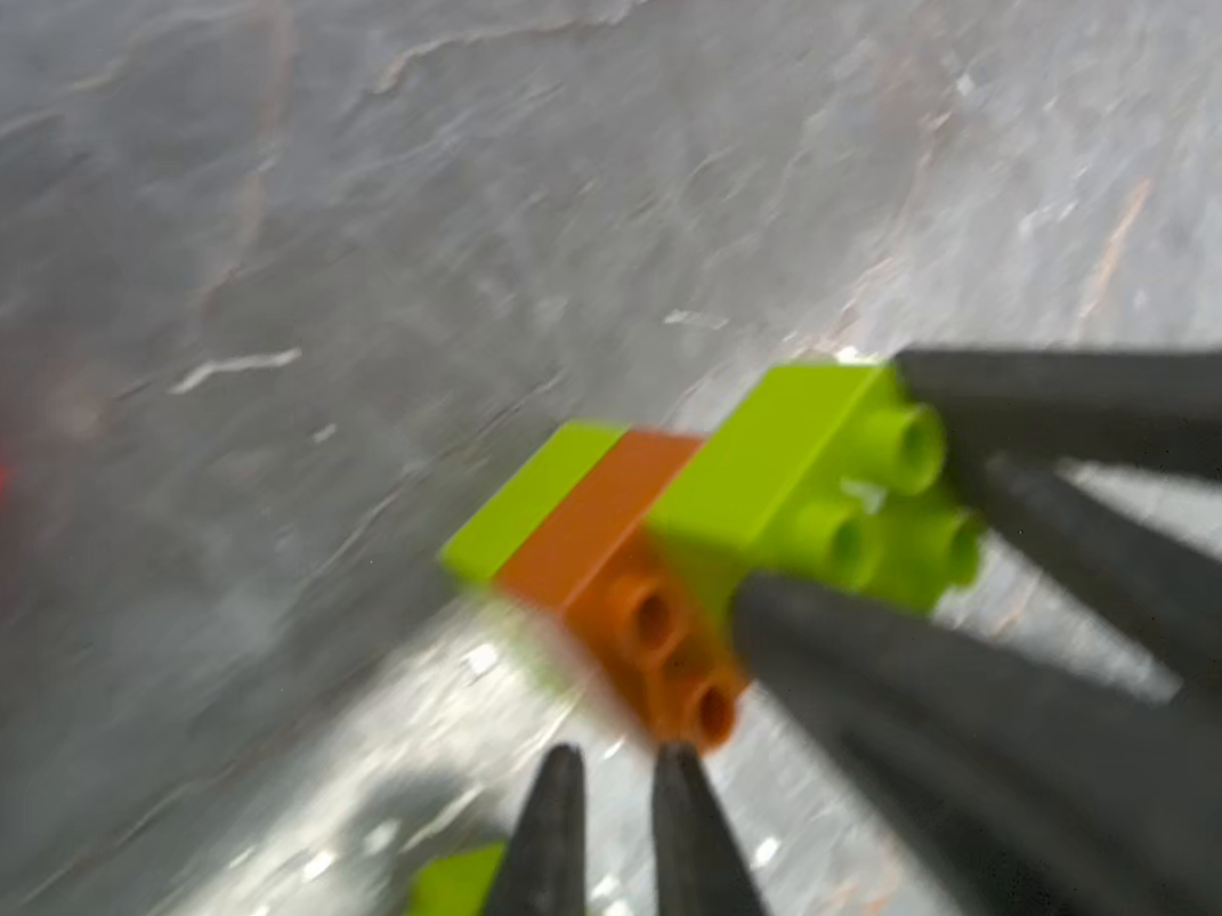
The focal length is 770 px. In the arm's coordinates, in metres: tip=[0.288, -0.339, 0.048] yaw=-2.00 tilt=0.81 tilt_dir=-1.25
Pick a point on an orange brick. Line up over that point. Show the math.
Orange brick: at (588, 569)
Going straight down, the gripper lands at: (470, 691)
Offset right in the image ≈ -0.001 m
Offset up in the image ≈ 0.025 m
Image right, in the arm's axes = (cos(yaw), sin(yaw)) = (cos(-2.00), sin(-2.00)) = (-0.416, -0.909)
Image up, in the arm's axes = (-sin(yaw), cos(yaw)) = (0.909, -0.416)
Move = offset right × image right + offset up × image up = -0.001 × (-0.416, -0.909) + 0.025 × (0.909, -0.416) = (0.023, -0.009) m
Target = tip + move = (0.288, -0.339) + (0.023, -0.009) = (0.311, -0.348) m
Length of the move = √(0.023² + (-0.009)²) = 0.025 m
Lined up already (within 0.02 m)? 0.025 ≥ 0.02, so no
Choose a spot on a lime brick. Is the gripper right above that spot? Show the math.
Lime brick: at (808, 494)
Going straight down, the gripper lands at: (470, 691)
Offset right in the image ≈ 0.014 m
Offset up in the image ≈ 0.035 m
Image right, in the arm's axes = (cos(yaw), sin(yaw)) = (cos(-2.00), sin(-2.00)) = (-0.416, -0.909)
Image up, in the arm's axes = (-sin(yaw), cos(yaw)) = (0.909, -0.416)
Move = offset right × image right + offset up × image up = 0.014 × (-0.416, -0.909) + 0.035 × (0.909, -0.416) = (0.026, -0.027) m
Target = tip + move = (0.288, -0.339) + (0.026, -0.027) = (0.314, -0.366) m
Length of the move = √(0.026² + (-0.027)²) = 0.037 m
Lined up (within 0.02 m)? 0.037 ≥ 0.02, so no
